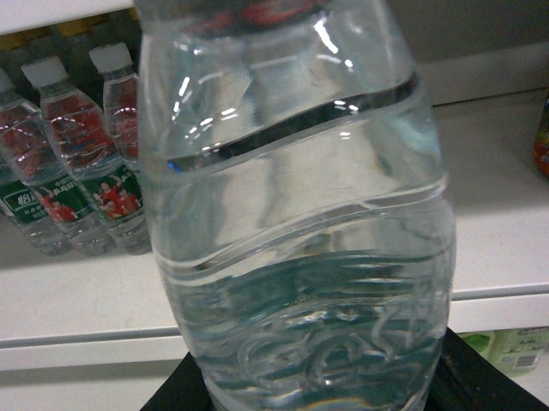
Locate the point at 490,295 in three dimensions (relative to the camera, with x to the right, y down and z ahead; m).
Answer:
(0.181, 0.072, 0.288)

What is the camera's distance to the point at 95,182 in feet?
1.14

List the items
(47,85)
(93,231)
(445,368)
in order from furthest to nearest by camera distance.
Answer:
(93,231) > (47,85) > (445,368)

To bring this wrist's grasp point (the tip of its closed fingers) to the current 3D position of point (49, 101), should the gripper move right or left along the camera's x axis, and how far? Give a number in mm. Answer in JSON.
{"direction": "left", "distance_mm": 224}

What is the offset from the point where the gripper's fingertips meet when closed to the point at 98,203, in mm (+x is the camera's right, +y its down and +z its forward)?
(-203, -33, 263)

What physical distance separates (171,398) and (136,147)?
31.0 cm

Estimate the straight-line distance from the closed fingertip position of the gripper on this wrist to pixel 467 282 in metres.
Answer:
0.25

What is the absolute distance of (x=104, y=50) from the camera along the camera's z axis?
0.961ft

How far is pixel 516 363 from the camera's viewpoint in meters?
0.44

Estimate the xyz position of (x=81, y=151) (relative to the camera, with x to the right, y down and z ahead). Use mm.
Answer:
(-194, -61, 333)

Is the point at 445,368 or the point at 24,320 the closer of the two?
the point at 445,368

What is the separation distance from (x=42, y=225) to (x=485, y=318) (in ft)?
1.62

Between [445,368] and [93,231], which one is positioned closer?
[445,368]

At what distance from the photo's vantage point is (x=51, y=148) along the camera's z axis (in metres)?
0.35

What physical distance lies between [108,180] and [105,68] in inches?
4.35

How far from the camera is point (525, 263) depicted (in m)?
0.30

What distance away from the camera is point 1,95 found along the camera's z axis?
327 millimetres

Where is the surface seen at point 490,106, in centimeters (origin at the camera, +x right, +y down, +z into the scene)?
(33.4, -16.8, 53.2)

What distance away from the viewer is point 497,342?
1.332ft

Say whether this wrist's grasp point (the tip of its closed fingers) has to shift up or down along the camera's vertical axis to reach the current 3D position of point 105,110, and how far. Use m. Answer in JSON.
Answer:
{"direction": "up", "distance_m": 0.121}

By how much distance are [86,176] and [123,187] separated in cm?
3.6

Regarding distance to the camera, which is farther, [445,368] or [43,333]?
[43,333]

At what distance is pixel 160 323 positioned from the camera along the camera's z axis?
1.095 feet

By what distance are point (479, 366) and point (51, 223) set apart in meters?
0.48

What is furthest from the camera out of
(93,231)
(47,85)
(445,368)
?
(93,231)

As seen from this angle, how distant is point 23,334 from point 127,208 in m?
0.17

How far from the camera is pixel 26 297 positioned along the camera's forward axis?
40.2cm
